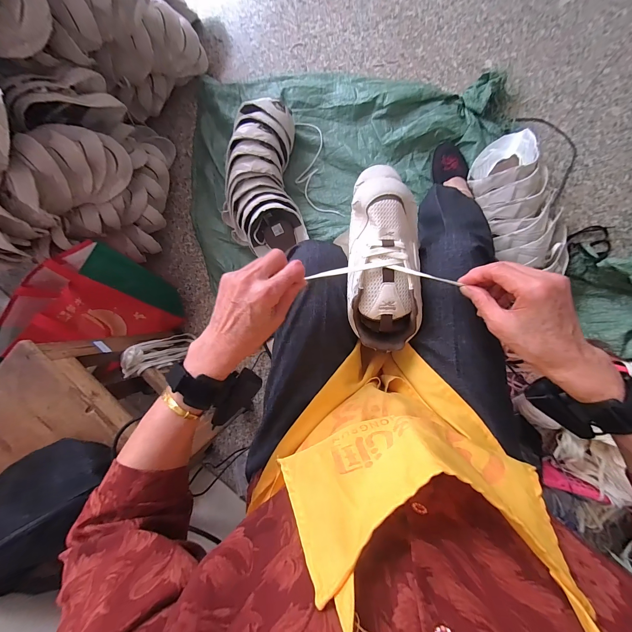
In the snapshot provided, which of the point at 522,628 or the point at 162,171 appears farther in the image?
the point at 162,171

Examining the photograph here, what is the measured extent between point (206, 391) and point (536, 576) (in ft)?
0.983

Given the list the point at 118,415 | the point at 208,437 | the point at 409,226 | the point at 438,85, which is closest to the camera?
the point at 409,226

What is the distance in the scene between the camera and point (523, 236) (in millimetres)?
607

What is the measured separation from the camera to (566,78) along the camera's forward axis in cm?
68.7

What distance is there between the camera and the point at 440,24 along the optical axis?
72.1 cm

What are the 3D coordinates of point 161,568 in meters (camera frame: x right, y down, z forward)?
(-0.122, 0.200, 0.224)

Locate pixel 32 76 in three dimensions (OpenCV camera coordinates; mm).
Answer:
(-551, -466, 549)

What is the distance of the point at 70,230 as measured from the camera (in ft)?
2.251

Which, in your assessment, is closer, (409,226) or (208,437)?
(409,226)

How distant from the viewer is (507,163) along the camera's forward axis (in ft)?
2.276

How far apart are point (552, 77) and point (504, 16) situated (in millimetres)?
189

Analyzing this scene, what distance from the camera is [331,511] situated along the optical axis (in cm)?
22.8

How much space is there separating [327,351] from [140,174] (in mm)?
693

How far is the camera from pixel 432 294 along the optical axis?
1.258ft

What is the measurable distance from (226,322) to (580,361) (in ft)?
1.153

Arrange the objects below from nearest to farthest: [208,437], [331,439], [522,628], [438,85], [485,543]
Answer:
[522,628], [485,543], [331,439], [208,437], [438,85]

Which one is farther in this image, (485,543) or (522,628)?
(485,543)

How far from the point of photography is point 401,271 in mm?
361

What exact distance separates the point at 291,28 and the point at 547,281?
94.6 centimetres

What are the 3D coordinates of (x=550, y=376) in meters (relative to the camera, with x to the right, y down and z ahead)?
(0.237, 0.061, 0.285)

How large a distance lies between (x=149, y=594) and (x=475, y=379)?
1.248 feet

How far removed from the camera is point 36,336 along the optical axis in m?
0.755
